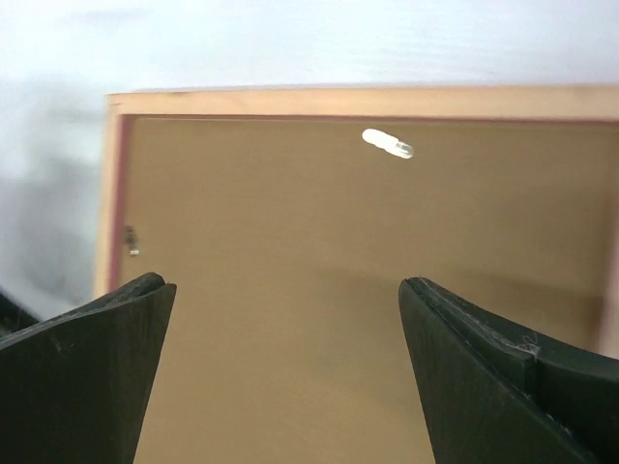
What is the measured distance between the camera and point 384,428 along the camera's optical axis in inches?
9.78

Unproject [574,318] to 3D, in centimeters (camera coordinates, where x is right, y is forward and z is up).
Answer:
(12.9, 20.8, -4.2)

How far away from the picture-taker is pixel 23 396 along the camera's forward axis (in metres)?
0.07

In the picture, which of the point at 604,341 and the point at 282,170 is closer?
the point at 604,341

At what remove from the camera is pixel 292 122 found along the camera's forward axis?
26.4 centimetres

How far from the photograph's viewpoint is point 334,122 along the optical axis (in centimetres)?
25.3

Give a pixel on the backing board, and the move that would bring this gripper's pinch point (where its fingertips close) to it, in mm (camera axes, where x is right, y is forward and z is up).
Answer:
(368, 242), offset (44, 101, 12)

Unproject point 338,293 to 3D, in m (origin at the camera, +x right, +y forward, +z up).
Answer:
(0.018, 0.258, -0.037)

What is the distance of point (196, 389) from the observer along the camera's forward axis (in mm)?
304

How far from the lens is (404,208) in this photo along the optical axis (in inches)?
9.44

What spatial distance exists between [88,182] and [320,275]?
222mm

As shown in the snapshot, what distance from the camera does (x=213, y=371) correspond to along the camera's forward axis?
29.8cm

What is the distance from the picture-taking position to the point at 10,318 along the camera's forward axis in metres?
0.29

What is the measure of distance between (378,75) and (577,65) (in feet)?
0.32

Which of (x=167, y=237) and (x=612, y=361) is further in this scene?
(x=167, y=237)

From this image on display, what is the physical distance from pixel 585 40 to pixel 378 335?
0.602ft

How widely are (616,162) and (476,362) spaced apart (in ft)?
0.53

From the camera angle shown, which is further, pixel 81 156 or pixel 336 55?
pixel 81 156
